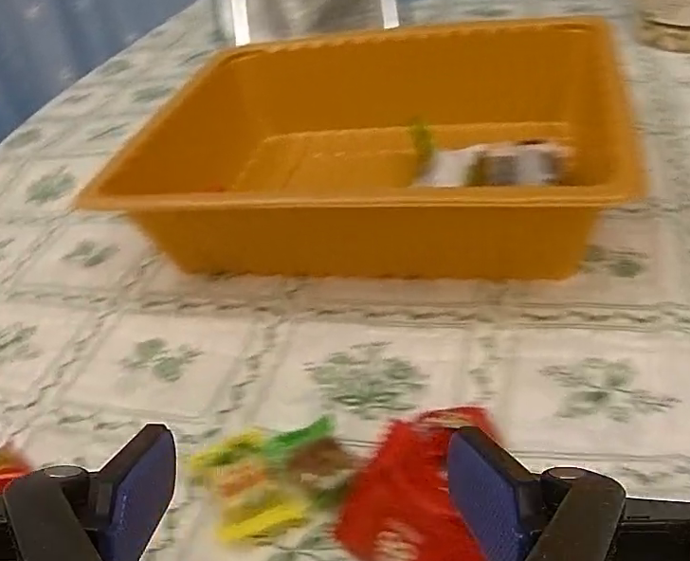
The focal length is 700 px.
Query: Camera-to-pixel column 208, row 348 range?
1. 33.1cm 2. 58.9cm 3. 18.7cm
Result: 1
Query: What's the distance between pixel column 208, row 348 and pixel column 271, row 212?
1. 27.9cm 2. 7.1cm 3. 17.7cm 4. 11.2cm
Result: 2
Query: how far away is pixel column 53, row 69 from the camera in this shot
1. 50.4cm 2. 24.8cm 3. 102.5cm
Result: 3
Query: What's the range from the camera to pixel column 483, row 509?
1. 5.1cm 2. 10.9cm 3. 23.2cm 4. 49.3cm
Result: 2
